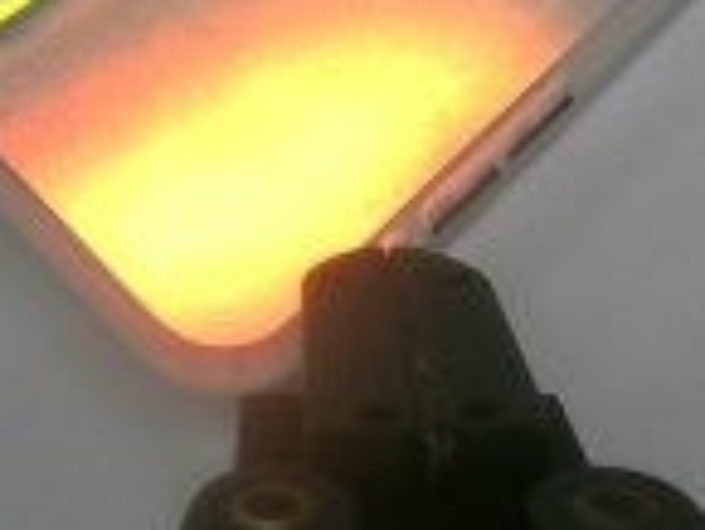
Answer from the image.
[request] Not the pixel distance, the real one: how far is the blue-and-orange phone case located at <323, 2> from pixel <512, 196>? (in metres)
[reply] around 0.033 m
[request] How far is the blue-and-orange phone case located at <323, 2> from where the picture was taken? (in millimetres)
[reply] around 127 mm
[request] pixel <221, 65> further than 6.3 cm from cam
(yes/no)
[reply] yes
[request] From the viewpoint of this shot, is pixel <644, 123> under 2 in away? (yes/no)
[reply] no
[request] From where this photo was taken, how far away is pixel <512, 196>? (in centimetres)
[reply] around 12.5 cm
